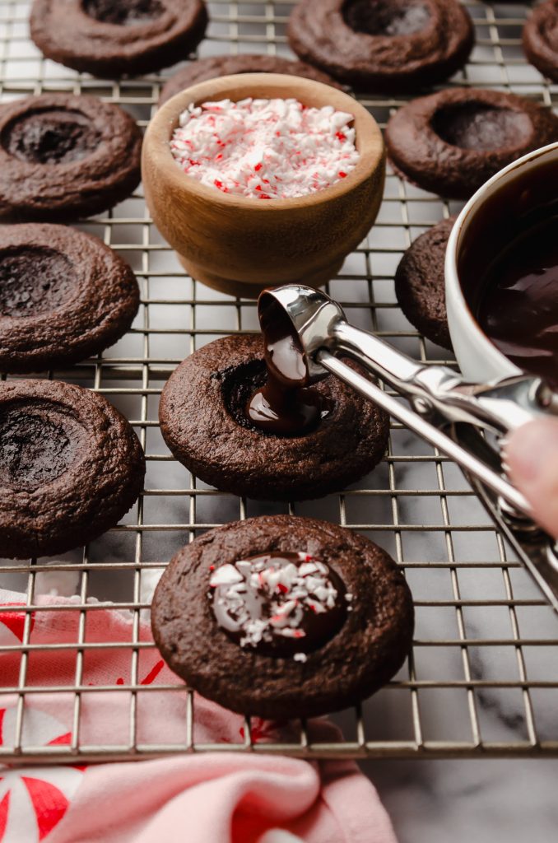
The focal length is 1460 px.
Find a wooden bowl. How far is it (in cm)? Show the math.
Location: (258, 223)
Edge pixels: (145, 195), (381, 200)
Size in pixels = √((381 - 145)² + (200 - 195)²) = 236 px
True size ≈ 7.1 cm
Depth = focal length × true size / size in pixels = 1460 × 7.1 / 236 = 43.9 cm
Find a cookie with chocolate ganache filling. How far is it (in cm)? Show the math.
Location: (282, 617)
Edge pixels: (151, 613), (411, 621)
Size in pixels = √((411 - 151)² + (621 - 613)²) = 260 px
True size ≈ 6.8 cm
Depth = focal length × true size / size in pixels = 1460 × 6.8 / 260 = 38.2 cm
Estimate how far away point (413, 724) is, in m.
0.40
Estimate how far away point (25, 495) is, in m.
0.40
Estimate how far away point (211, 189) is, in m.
0.43
